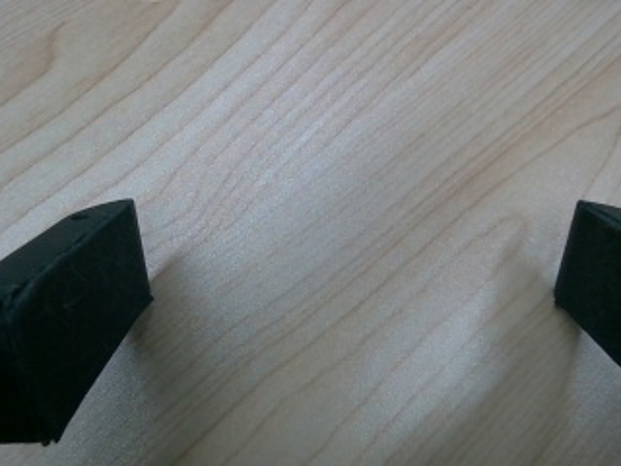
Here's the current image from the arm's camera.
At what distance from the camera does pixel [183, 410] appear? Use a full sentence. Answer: From the lens, pixel [183, 410] is about 8.7 cm away.
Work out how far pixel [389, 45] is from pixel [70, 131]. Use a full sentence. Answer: In the real scene, pixel [389, 45] and pixel [70, 131] are separated by 9.1 cm, point to point.
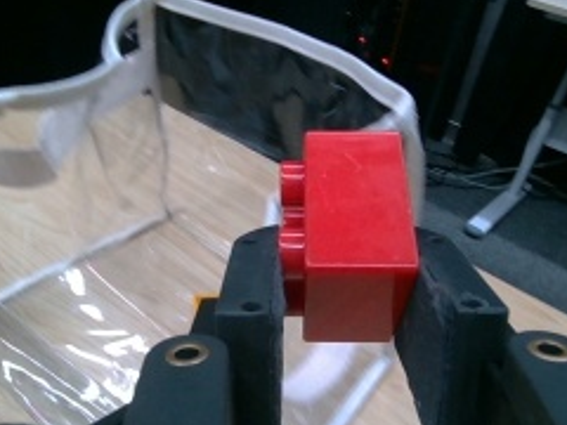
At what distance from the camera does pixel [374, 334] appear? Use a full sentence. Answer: From the lens, pixel [374, 334] is about 9.7 cm away.
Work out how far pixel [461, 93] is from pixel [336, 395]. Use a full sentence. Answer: In the real scene, pixel [461, 93] and pixel [336, 395] are separated by 198.1 cm, point to point.
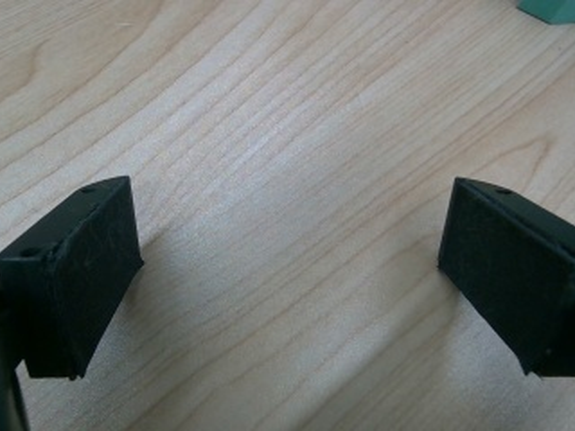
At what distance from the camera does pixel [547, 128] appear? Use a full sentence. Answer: From the lens, pixel [547, 128] is about 12.3 cm away.
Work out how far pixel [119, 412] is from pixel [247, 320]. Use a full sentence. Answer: In the real scene, pixel [119, 412] and pixel [247, 320] are separated by 3.4 cm, point to point.
